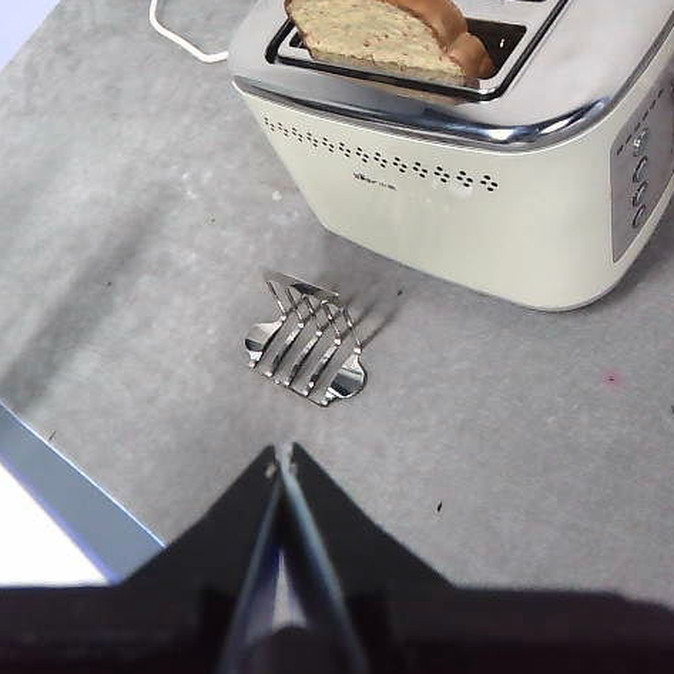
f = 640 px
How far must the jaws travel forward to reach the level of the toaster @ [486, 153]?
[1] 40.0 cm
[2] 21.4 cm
2
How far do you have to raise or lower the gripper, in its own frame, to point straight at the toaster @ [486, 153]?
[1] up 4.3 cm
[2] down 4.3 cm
1
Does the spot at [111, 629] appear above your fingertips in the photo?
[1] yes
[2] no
2
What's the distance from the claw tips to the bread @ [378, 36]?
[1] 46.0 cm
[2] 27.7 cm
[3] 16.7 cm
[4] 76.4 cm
2
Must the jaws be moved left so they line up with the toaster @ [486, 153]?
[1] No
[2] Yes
1
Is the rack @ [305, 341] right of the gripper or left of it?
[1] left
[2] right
2
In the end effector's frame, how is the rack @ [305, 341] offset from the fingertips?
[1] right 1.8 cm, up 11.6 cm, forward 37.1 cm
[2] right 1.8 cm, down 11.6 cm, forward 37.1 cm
2
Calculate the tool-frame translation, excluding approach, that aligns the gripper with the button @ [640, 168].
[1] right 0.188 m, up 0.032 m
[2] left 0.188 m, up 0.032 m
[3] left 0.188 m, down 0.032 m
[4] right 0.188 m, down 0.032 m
1
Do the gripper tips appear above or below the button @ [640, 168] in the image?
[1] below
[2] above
1
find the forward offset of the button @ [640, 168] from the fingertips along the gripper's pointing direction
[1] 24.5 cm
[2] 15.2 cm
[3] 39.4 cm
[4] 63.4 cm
1
